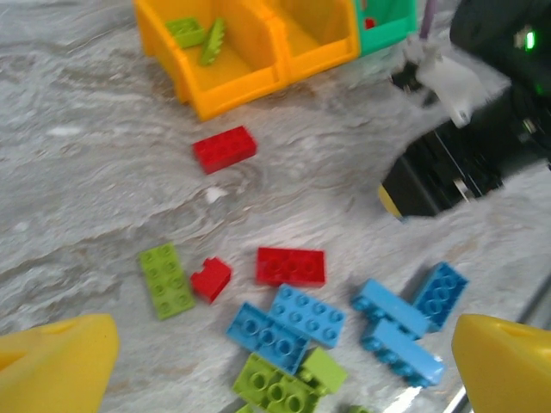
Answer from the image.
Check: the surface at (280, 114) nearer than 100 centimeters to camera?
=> yes
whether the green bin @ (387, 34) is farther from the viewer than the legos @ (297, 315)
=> yes
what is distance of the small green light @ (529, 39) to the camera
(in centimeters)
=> 15.7
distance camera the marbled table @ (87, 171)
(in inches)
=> 13.6
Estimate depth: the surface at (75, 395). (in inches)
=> 3.0
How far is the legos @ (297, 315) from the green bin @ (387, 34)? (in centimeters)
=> 40.9
